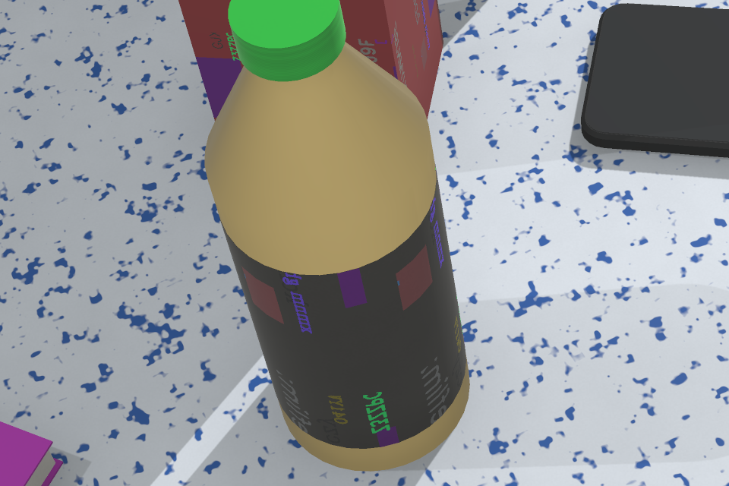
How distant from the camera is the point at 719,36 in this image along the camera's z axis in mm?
707

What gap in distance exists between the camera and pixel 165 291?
67.9 centimetres

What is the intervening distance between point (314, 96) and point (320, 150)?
0.052ft

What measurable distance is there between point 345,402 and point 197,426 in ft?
0.25

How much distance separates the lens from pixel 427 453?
62.3 cm

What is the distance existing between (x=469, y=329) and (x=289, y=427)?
0.07 meters

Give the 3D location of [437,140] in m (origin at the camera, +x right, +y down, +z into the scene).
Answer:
(0.028, -0.039, 0.705)

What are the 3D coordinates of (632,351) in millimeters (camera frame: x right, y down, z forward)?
(92, 37, 636)

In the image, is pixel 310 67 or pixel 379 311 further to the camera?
pixel 379 311

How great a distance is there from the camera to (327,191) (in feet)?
1.68

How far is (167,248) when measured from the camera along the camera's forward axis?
69.1 centimetres

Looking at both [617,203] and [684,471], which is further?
[617,203]

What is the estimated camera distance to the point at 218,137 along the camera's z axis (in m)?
0.53

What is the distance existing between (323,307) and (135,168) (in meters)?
0.19

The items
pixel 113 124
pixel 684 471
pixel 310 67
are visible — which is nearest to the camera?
pixel 310 67

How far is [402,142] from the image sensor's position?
0.52 metres

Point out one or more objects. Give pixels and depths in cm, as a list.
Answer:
- bottle [338, 238]: 52.0 cm

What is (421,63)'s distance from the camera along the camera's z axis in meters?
0.69
